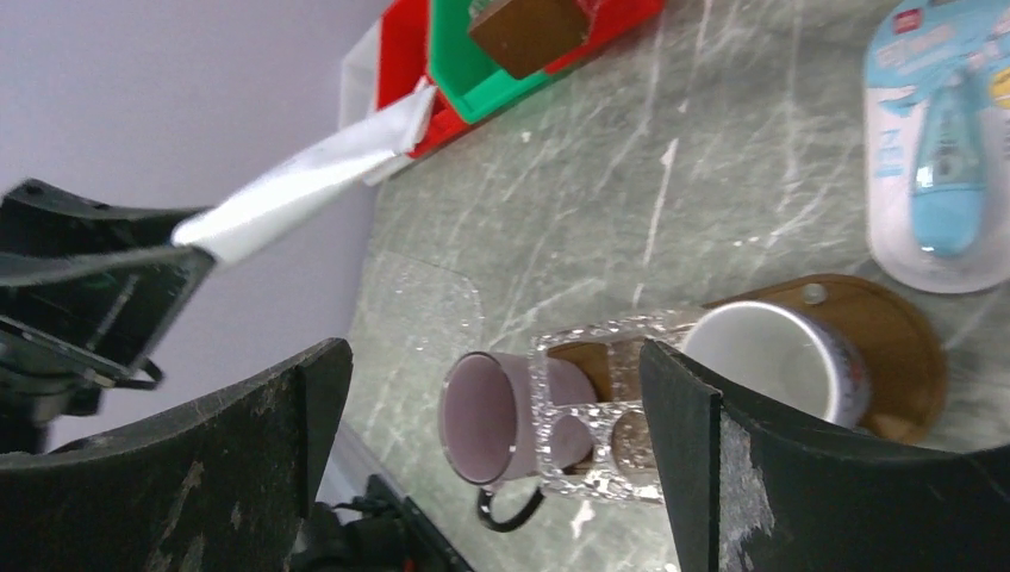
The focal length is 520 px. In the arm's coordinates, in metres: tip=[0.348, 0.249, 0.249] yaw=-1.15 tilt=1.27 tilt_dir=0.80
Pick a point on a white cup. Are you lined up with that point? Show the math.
White cup: at (770, 348)
Spot straight below the gripper: (785, 371)
Error right in the image ≈ 0.002 m
Error up in the image ≈ 0.010 m
Image right, in the arm's axes = (cos(yaw), sin(yaw)) = (cos(-1.15), sin(-1.15)) = (0.408, -0.913)
Image up, in the arm's axes = (-sin(yaw), cos(yaw)) = (0.913, 0.408)
Move = error right × image right + error up × image up = 0.002 × (0.408, -0.913) + 0.010 × (0.913, 0.408) = (0.010, 0.002) m
Target = tip + move = (0.348, 0.249) + (0.010, 0.002) = (0.358, 0.251) m
Distance to move = √(0.010² + 0.002²) = 0.010 m
Lined up (within 0.02 m)? 0.010 < 0.02, so yes
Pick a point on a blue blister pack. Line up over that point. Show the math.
Blue blister pack: at (937, 53)
Spot straight below the gripper: (785, 371)
Error right in the image ≈ 0.079 m
Error up in the image ≈ 0.163 m
Image right, in the arm's axes = (cos(yaw), sin(yaw)) = (cos(-1.15), sin(-1.15)) = (0.408, -0.913)
Image up, in the arm's axes = (-sin(yaw), cos(yaw)) = (0.913, 0.408)
Move = error right × image right + error up × image up = 0.079 × (0.408, -0.913) + 0.163 × (0.913, 0.408) = (0.181, -0.006) m
Target = tip + move = (0.348, 0.249) + (0.181, -0.006) = (0.529, 0.243) m
Distance to move = √(0.181² + (-0.006)²) = 0.181 m
Lined up already (within 0.02 m)? 0.181 ≥ 0.02, so no
